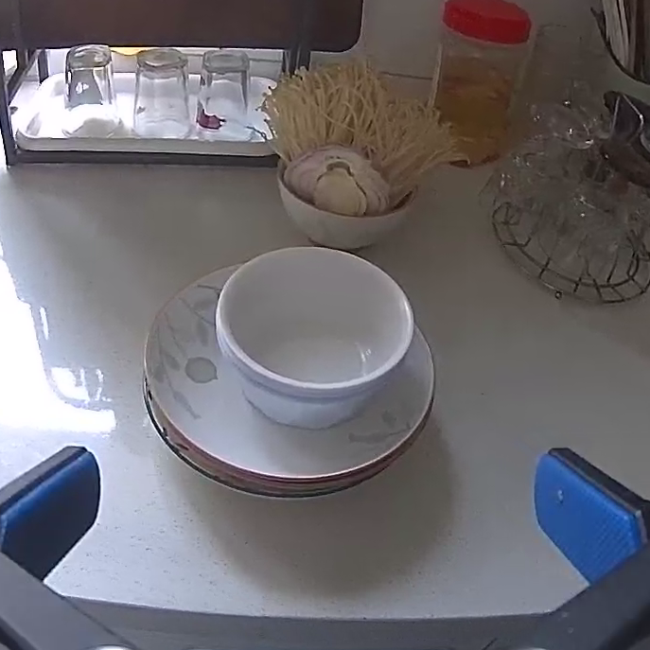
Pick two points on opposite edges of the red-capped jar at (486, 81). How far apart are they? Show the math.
Actual size ≈ 8.4 cm
Edges: (437, 69), (514, 89)
Size in the image = sqrt((514 - 437)^2 + (89 - 69)^2) = 80 px
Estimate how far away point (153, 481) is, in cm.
43.1
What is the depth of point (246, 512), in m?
0.424
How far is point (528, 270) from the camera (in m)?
0.629
